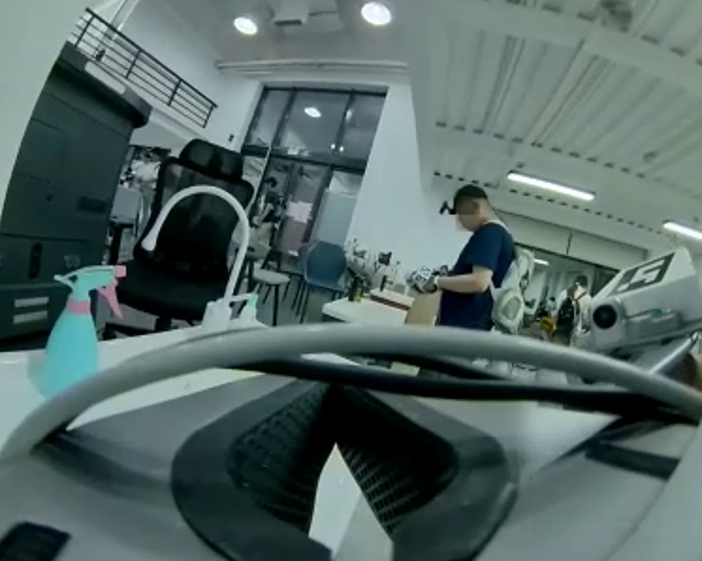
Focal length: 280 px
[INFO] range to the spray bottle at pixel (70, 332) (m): 0.26
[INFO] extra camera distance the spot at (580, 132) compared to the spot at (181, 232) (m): 0.95
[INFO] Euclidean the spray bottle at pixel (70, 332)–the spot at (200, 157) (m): 1.31
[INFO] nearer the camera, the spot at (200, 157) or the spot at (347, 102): spot at (200, 157)
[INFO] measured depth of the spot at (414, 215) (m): 4.87
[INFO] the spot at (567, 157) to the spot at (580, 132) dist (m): 0.56
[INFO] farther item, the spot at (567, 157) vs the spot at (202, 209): spot at (567, 157)
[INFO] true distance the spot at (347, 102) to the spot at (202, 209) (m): 5.58
